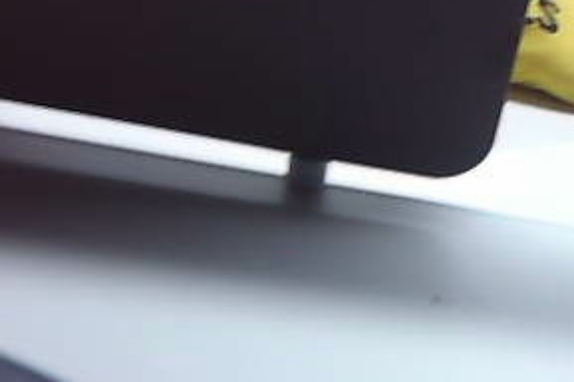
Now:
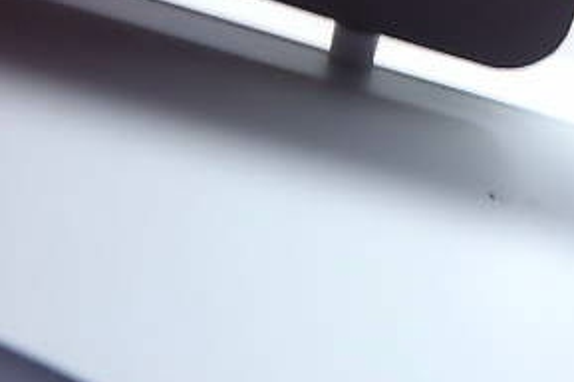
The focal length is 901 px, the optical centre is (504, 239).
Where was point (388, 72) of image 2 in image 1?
[339, 189]
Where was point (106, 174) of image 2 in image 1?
[96, 329]
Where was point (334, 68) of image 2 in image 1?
[292, 194]
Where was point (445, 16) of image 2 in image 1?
[384, 141]
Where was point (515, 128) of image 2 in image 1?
[457, 228]
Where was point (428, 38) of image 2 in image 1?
[370, 160]
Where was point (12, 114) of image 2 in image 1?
[12, 284]
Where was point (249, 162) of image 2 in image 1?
[219, 299]
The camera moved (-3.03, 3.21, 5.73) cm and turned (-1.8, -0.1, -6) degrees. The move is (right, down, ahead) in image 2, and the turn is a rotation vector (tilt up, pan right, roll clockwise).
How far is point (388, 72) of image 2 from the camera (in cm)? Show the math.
In image 1: (339, 189)
Lens distortion: small
With the camera's turn undone = (339, 189) rotated by (1.8, 0.1, 6) degrees = (348, 144)
Shift in y = 144 - 72 = 72 px
Pixels from centre = 144 - 239 = -95 px
Depth = (focal length · move down - pixels from centre · move ahead) / shift = (901 · 3.21 - (-95) · 5.73) / 72 = (2892.21 - (-544.35)) / 72 = 3436.56 / 72 = 47.7 cm
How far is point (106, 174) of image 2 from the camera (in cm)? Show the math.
In image 1: (96, 329)
Lens distortion: small
With the camera's turn undone = (96, 329) rotated by (1.8, 0.1, 6) degrees = (93, 258)
Shift in y = 258 - 174 = 84 px
Pixels from centre = 258 - 239 = 19 px
Depth = (focal length · move down - pixels from centre · move ahead) / shift = (901 · 3.21 - 19 · 5.73) / 84 = (2892.21 - 108.87) / 84 = 2783.34 / 84 = 33.1 cm
